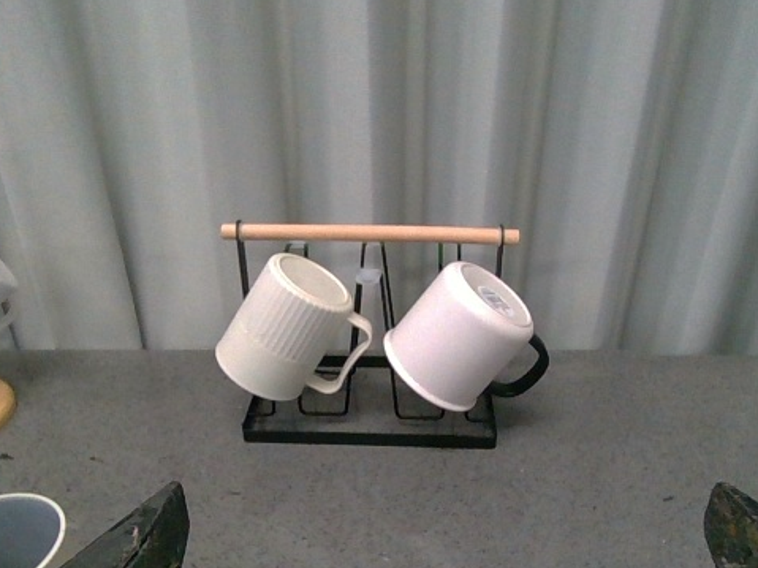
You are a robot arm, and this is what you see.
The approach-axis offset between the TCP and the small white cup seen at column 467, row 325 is 33.9 cm.
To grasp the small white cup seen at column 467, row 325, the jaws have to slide right.
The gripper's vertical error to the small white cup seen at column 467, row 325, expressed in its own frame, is 14.3 cm down.
